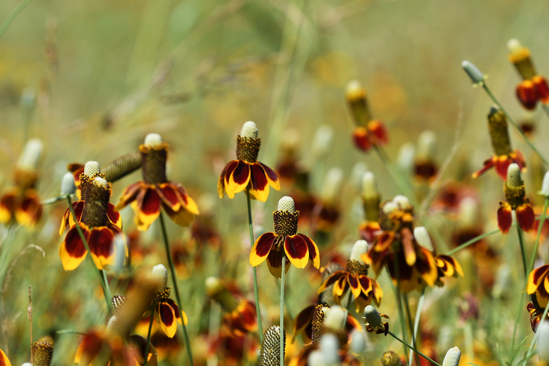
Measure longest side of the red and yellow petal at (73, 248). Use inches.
0.9
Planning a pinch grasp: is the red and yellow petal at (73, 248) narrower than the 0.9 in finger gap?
yep
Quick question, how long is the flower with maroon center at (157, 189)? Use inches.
1.9
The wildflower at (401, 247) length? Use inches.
1.7
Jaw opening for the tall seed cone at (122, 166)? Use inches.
0.4
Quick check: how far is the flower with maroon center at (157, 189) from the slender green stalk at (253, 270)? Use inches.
2.5
